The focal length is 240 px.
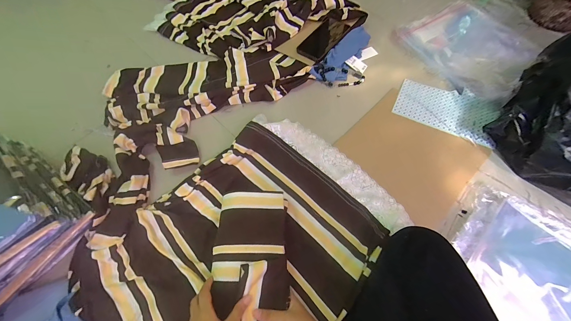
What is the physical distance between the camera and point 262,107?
0.605 metres

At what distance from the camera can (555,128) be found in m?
0.415

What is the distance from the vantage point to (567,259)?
438 millimetres

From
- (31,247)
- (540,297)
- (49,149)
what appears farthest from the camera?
(49,149)

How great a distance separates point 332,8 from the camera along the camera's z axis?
70.8 cm

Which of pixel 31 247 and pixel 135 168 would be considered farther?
pixel 135 168

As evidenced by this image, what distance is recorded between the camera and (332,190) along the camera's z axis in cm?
50.4

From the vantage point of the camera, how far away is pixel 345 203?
49.1 centimetres

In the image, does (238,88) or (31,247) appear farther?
(238,88)

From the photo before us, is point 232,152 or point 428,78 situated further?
point 428,78

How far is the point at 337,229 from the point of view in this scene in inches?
18.33

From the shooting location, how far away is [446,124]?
1.848ft

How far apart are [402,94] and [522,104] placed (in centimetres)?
22.0

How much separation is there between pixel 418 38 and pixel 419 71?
9.9cm

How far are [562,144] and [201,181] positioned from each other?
656 mm

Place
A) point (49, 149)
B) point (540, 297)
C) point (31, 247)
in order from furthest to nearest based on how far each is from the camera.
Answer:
point (49, 149), point (540, 297), point (31, 247)

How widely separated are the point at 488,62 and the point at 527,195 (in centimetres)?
32.5

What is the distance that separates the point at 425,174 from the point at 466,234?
0.436 ft

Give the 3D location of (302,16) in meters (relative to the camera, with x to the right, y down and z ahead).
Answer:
(0.046, -0.398, 0.673)

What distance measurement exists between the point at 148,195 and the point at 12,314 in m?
0.280

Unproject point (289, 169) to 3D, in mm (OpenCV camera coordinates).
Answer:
(9, 20, 528)

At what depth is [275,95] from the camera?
61.2 centimetres

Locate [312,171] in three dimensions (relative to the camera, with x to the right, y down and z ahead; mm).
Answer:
(58, 23, 520)
